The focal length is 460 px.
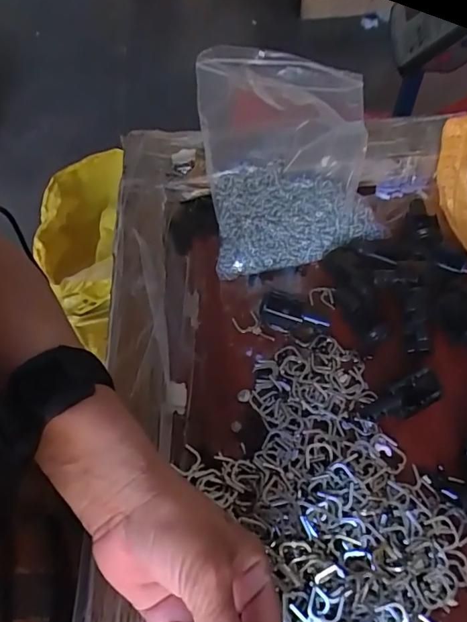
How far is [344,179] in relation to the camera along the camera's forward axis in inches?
16.60

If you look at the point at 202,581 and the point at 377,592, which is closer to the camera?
the point at 202,581

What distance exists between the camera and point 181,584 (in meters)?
0.197

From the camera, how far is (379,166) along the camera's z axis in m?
0.444

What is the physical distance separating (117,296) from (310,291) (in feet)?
0.515

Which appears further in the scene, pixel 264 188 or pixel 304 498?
pixel 264 188

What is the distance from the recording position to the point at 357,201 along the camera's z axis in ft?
1.367

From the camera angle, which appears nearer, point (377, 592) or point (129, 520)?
point (129, 520)

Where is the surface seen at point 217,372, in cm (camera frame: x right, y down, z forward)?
(-1.2, 4.6, 34.4)

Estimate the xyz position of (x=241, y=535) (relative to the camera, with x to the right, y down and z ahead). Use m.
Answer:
(0.004, 0.112, 0.229)

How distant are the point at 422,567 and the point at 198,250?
11.40 inches

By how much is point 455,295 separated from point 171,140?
32.0 centimetres

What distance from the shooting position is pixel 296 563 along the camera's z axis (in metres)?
0.253

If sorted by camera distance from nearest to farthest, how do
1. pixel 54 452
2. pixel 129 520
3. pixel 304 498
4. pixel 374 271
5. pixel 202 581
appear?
pixel 202 581, pixel 129 520, pixel 54 452, pixel 304 498, pixel 374 271

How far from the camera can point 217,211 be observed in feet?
1.373

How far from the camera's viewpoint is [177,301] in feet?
1.243

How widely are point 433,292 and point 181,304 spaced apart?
19.9 cm

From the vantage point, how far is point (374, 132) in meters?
0.452

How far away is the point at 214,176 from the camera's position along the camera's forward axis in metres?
0.436

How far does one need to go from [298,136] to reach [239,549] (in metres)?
0.368

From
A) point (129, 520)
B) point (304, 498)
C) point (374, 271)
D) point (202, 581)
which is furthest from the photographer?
point (374, 271)

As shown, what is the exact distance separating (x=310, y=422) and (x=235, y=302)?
119 millimetres

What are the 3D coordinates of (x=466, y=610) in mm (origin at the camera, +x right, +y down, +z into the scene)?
(128, 165, 253)
